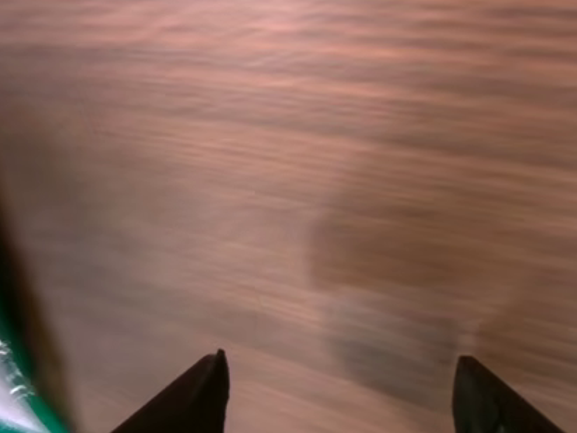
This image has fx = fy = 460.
<question>Give the range difference of pixel 17,404 relative to pixel 32,111. Use a full sentence.</question>
<answer>Along the optical axis, pixel 17,404 is offset behind pixel 32,111 by 2.3 inches.</answer>
<question>What distance is there between pixel 378,328 and pixel 137,423? Use a full sentence.</question>
<answer>The estimated distance from pixel 137,423 to pixel 378,328 is 2.2 inches.</answer>
<question>What distance separates pixel 44,432 from the camera? Use a full sentence.</question>
<answer>Pixel 44,432 has a depth from the camera of 7.8 inches.</answer>
<question>Am I right that pixel 378,328 is closer to the camera than pixel 163,257, or not?</question>
<answer>Yes</answer>
<question>Using depth, how far is pixel 17,404 from pixel 44,432? Use a full sentence.</question>
<answer>The 3D distance between pixel 17,404 and pixel 44,432 comes to 0.7 inches.</answer>
<question>quick check: pixel 137,423 or pixel 235,266 closer to cam? Use a full sentence.</question>
<answer>Of the two, pixel 137,423 and pixel 235,266, the one nearest the camera is pixel 137,423.</answer>
